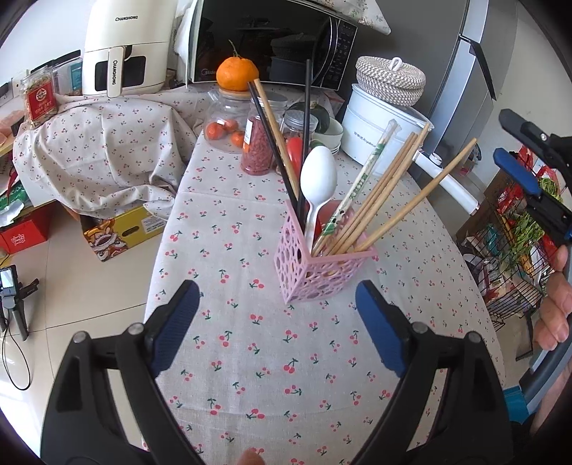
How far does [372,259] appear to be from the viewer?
32.1 centimetres

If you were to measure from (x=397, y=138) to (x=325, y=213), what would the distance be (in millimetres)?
328

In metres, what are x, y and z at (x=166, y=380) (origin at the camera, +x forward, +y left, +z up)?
(0.157, 0.109, -0.154)

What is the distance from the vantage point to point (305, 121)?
0.181 metres

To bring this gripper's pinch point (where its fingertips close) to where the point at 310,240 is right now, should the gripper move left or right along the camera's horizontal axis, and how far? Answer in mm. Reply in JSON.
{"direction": "right", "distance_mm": 34}

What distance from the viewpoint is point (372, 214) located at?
7.83 inches

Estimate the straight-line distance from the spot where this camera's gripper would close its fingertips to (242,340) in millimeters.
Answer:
123

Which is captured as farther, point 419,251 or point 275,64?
point 275,64

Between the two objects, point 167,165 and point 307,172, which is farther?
point 167,165

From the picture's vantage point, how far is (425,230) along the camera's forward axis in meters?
0.404

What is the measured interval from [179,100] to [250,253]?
0.409 meters

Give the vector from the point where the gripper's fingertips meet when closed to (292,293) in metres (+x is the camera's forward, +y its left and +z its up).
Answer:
(0.094, -0.018, -0.038)

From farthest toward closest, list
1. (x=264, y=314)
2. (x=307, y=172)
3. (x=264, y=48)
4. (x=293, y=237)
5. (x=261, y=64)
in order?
(x=261, y=64) > (x=264, y=48) > (x=264, y=314) > (x=293, y=237) > (x=307, y=172)

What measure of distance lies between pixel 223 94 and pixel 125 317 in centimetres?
57.9

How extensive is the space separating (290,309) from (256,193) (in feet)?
0.657

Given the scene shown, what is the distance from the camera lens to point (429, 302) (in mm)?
278

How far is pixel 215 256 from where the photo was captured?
0.896ft

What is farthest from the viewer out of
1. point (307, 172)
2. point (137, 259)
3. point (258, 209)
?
point (137, 259)

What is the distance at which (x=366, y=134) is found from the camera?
0.442m

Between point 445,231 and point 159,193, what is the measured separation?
73.8cm

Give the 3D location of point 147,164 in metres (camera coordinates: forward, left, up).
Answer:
(0.479, 0.329, 0.155)

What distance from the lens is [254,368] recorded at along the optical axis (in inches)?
7.47

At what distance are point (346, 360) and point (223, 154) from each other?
0.413m

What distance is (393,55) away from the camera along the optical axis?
0.503 meters

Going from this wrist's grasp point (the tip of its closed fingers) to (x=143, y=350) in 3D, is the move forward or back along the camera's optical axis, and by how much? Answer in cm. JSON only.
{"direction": "back", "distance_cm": 7.1}

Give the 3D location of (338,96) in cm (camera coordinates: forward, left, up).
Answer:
(71.5, -23.6, 48.8)
